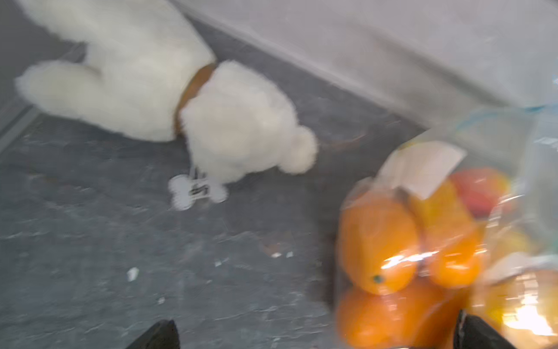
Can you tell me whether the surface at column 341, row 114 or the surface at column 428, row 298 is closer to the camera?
the surface at column 428, row 298
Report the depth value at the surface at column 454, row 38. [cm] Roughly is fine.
37 cm
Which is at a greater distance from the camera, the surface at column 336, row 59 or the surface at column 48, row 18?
the surface at column 336, row 59
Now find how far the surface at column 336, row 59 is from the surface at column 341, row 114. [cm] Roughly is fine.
10 cm
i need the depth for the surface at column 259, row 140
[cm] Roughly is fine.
27 cm
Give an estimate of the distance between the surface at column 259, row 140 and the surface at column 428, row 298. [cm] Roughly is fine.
19 cm
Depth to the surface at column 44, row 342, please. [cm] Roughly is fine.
25 cm
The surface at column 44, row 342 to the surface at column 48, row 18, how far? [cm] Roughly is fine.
24 cm
